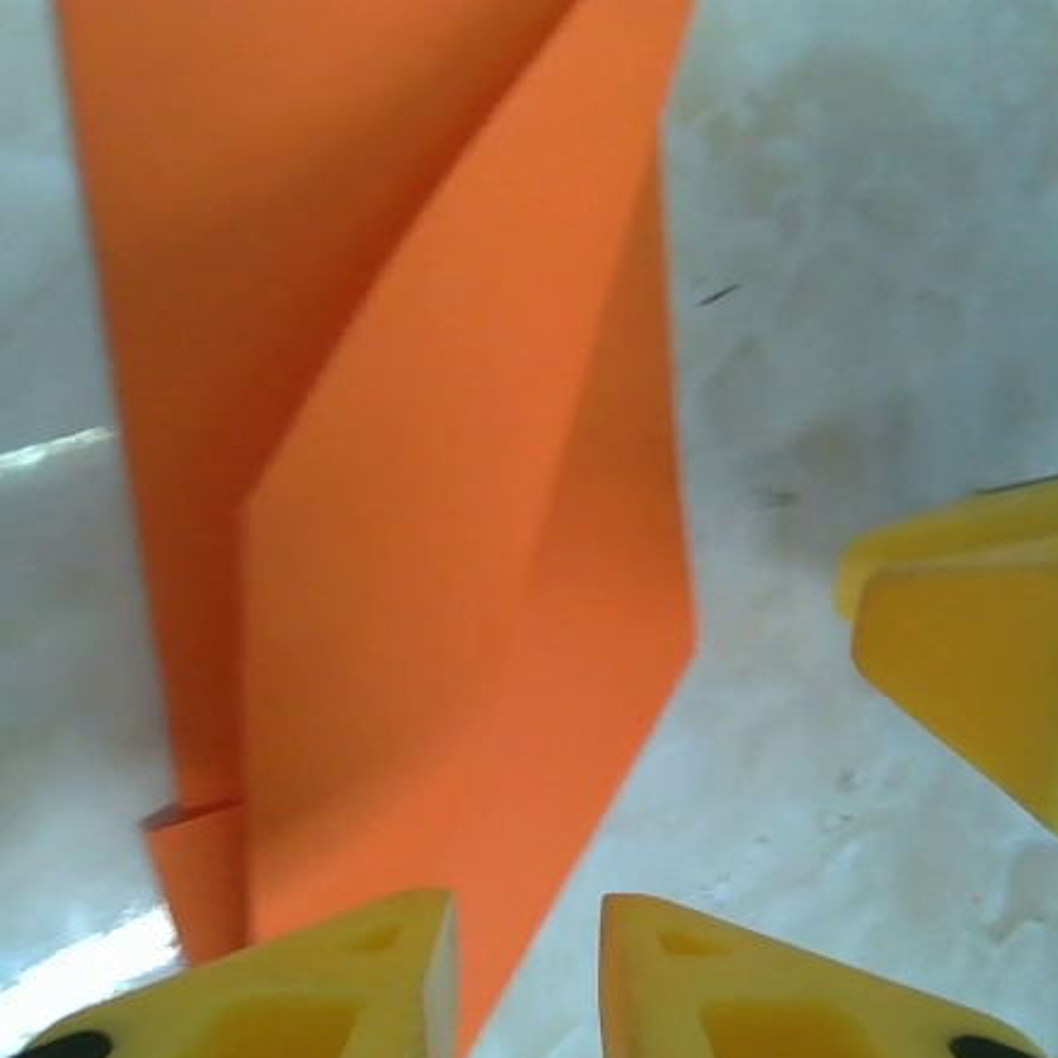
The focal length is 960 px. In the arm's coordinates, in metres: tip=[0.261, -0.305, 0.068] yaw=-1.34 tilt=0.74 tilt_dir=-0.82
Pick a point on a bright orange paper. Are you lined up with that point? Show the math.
Bright orange paper: pixel (381, 231)
Going straight down, the gripper lands at: (301, 798)
Offset right in the picture ≈ 0.014 m
Offset up in the picture ≈ 0.080 m
Picture right, in the arm's axes = (cos(yaw), sin(yaw)) = (cos(-1.34), sin(-1.34)) = (0.229, -0.973)
Picture up, in the arm's axes = (-sin(yaw), cos(yaw)) = (0.973, 0.229)
Move = offset right * picture right + offset up * picture up = 0.014 * (0.229, -0.973) + 0.080 * (0.973, 0.229) = (0.081, 0.005) m
Target = tip + move = (0.261, -0.305) + (0.081, 0.005) = (0.342, -0.300) m
Length of the move = sqrt(0.081^2 + 0.005^2) = 0.081 m
Lined up (within 0.02 m)? 0.081 >= 0.02, so no
